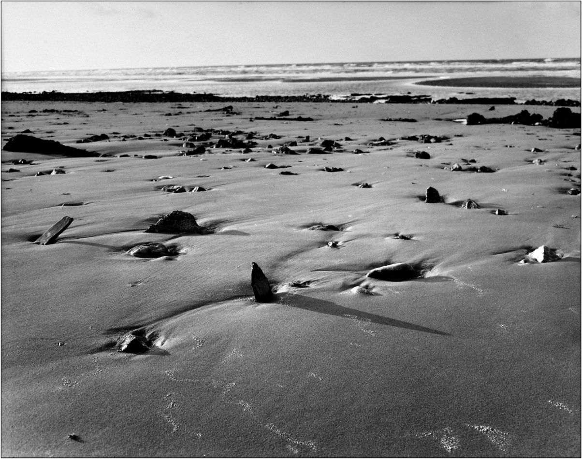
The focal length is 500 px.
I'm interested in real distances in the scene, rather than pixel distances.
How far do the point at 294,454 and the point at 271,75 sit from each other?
1662 inches

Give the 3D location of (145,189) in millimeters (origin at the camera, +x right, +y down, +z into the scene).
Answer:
(-1198, -328, 4113)

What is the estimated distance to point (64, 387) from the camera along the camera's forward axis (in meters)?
1.53

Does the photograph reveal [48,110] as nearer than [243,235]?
No

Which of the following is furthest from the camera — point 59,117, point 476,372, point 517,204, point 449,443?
point 59,117

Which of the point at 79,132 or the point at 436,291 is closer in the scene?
the point at 436,291

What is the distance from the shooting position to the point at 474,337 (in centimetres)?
184

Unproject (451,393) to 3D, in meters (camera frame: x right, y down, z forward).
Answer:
(0.49, 0.50, 1.53)

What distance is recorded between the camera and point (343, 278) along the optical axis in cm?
235

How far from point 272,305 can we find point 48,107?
13.7m

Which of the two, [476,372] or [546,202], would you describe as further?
[546,202]

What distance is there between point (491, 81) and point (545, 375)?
26407 mm

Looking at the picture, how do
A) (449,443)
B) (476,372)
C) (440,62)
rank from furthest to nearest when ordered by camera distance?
(440,62) > (476,372) > (449,443)

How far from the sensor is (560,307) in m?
2.08

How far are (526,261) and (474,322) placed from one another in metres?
0.81

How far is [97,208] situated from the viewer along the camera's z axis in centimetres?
348

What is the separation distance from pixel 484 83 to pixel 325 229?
24.0m

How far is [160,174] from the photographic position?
4.73 m

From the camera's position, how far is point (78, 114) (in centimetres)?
1162

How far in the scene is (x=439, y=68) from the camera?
143 ft

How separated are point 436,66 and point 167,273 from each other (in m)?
49.4

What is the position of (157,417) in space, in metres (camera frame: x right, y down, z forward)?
(-0.38, 0.53, 1.41)

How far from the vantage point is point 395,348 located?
177 centimetres
